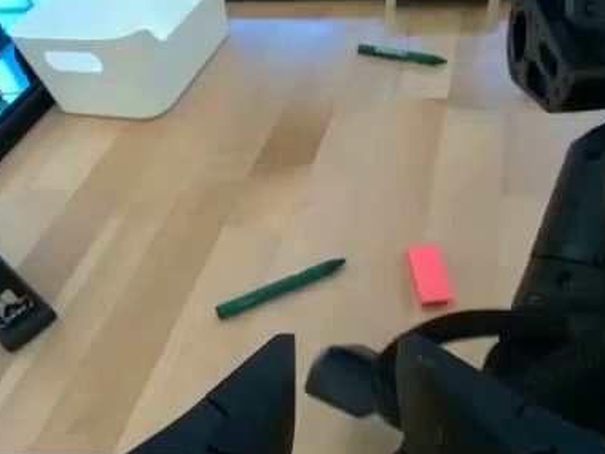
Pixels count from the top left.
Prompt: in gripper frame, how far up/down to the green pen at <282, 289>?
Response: 0.062 m down.

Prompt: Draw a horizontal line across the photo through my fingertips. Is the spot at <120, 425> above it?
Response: Nope.

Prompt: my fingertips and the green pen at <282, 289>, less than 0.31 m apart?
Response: Yep.

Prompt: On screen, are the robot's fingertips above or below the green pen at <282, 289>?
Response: Below.

